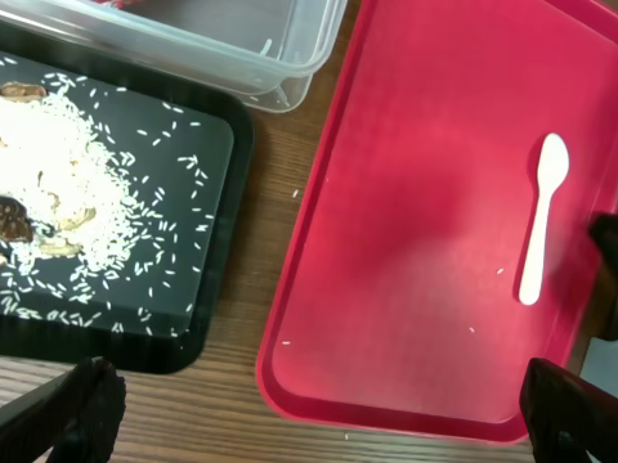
the surface at (555, 116) depth from viewpoint	14.6 inches.
true distance the surface at (334, 94) to the surface at (555, 116)	8.4 inches.
the surface at (506, 203) camera range	14.5 inches.
